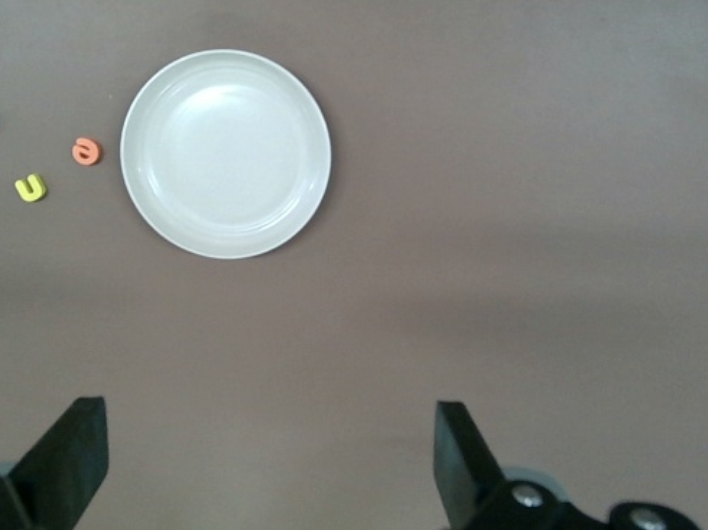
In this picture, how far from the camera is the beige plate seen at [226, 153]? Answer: 55.1 centimetres, roughly.
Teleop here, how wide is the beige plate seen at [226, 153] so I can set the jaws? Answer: Around 20.0 centimetres across.
